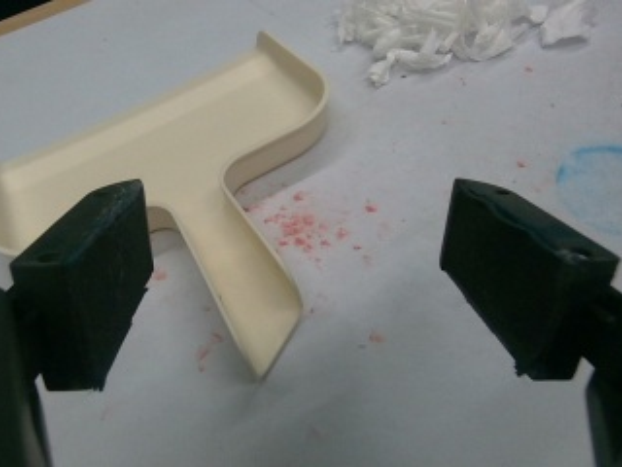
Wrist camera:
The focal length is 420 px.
Depth estimate for the spot at pixel x=438, y=86, please. Answer in a sentence.
Its depth is about 23.1 centimeters.
How far from the camera would you say the spot at pixel x=65, y=82 is? Answer in a sentence.
The spot at pixel x=65, y=82 sits about 27.6 centimeters away.
Judge whether the spot at pixel x=263, y=419 lies more than 8.1 centimeters away from the camera. Write 1 for yes and 0 for no.
1
how far apart the spot at pixel x=438, y=86 and the spot at pixel x=263, y=419
Tell me briefly.
Approximately 18.8 centimeters.
